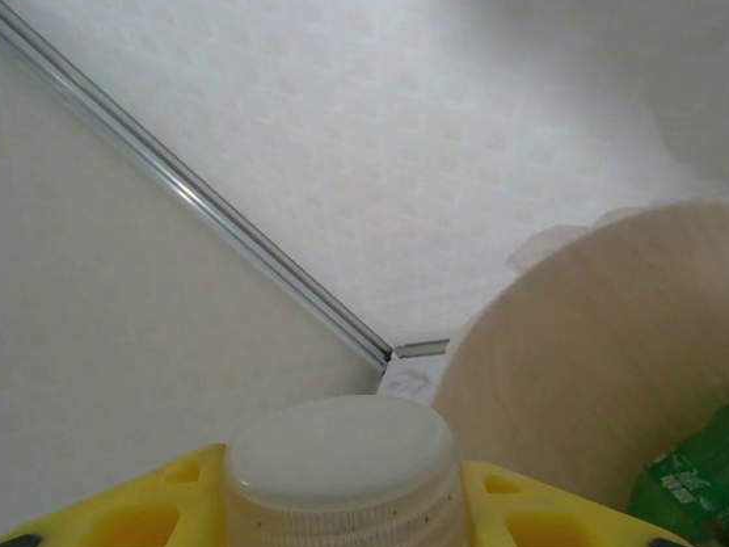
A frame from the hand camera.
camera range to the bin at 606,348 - 38.8 centimeters
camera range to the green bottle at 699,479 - 37.3 centimeters
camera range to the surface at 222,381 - 80.5 centimeters
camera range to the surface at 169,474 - 8.0 centimeters
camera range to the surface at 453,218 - 65.8 centimeters
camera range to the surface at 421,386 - 84.9 centimeters
